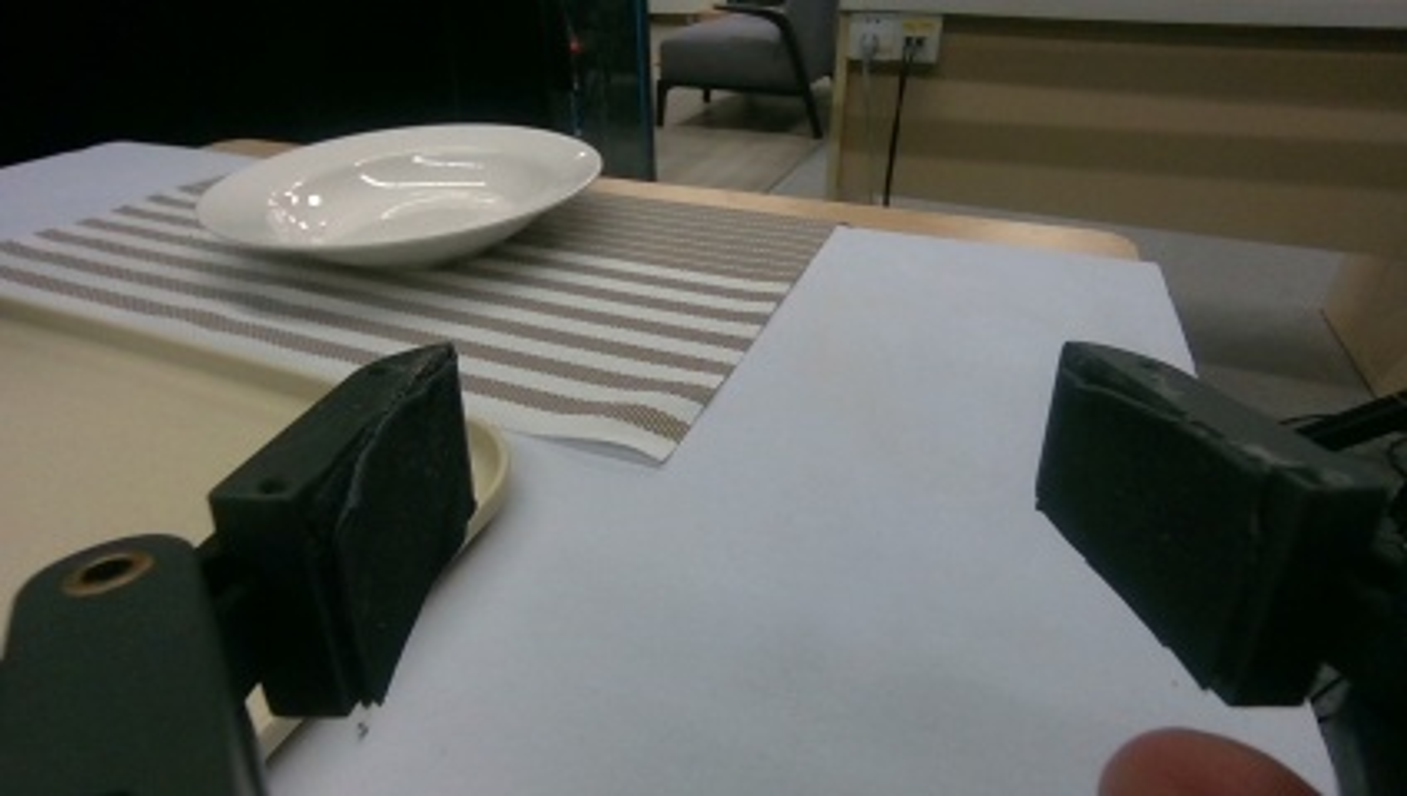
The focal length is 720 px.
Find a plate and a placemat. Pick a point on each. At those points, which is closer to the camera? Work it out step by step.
Plate: pixel (403, 197), depth ≈ 45.7 cm
Placemat: pixel (602, 316), depth ≈ 33.4 cm
Compare the depths: 33.4 < 45.7
Answer: placemat
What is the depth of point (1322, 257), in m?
2.169
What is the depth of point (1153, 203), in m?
1.385
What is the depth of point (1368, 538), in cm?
6.4
